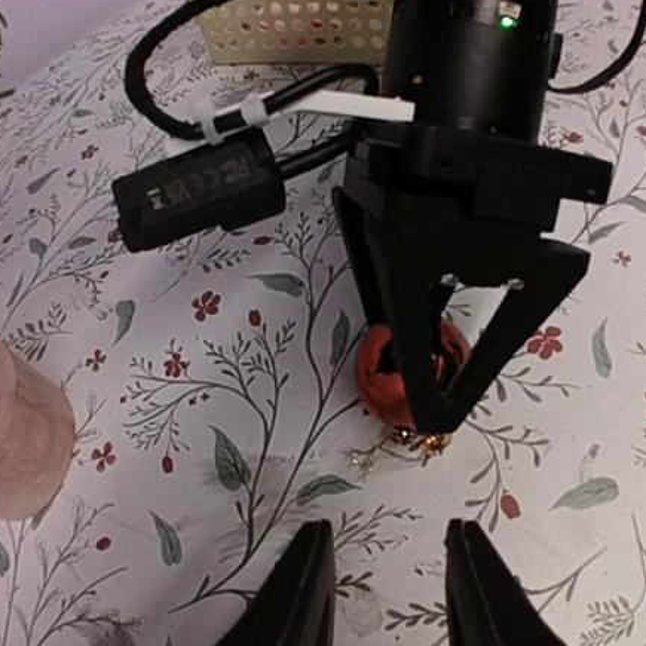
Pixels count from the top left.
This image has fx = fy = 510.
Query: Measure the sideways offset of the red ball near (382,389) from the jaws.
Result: 0.3 cm left
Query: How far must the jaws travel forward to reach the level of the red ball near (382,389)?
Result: Approximately 8.7 cm
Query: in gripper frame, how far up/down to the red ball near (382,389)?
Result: 2.6 cm down
